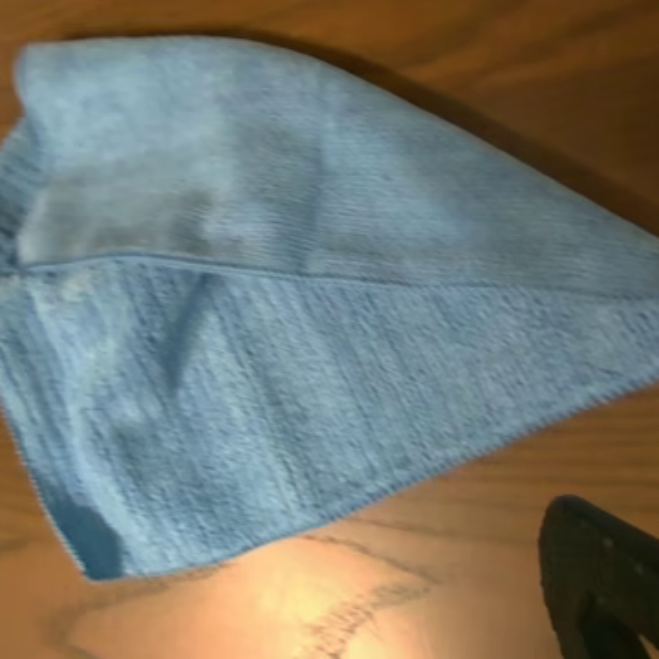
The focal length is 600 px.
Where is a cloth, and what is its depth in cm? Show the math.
Location: (295, 299)
Opposite edges: (284, 49), (436, 473)
Size in pixels = sqrt((436 - 284)**2 + (473 - 49)**2) = 450 px
Physical size ~ 16.7 cm
Distance from the camera = focal length * physical size / size in pixels = 600 * 16.7 / 450 = 22.3 cm
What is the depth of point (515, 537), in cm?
20.6
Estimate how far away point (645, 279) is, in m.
0.168
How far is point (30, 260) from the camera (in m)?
0.255
